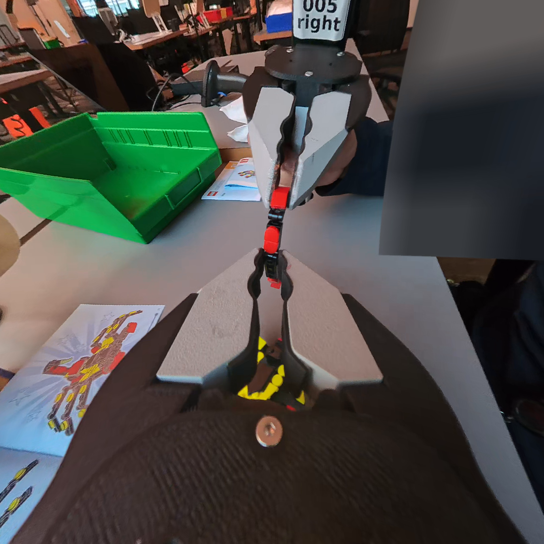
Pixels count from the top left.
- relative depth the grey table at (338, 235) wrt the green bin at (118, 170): -20 centimetres
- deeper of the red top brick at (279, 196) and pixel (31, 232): pixel (31, 232)
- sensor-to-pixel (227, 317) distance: 8 centimetres
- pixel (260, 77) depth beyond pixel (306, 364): 10 centimetres
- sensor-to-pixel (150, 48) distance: 263 centimetres
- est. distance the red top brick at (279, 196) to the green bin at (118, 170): 53 centimetres
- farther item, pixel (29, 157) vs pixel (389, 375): pixel (29, 157)
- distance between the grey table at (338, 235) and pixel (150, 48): 376 centimetres
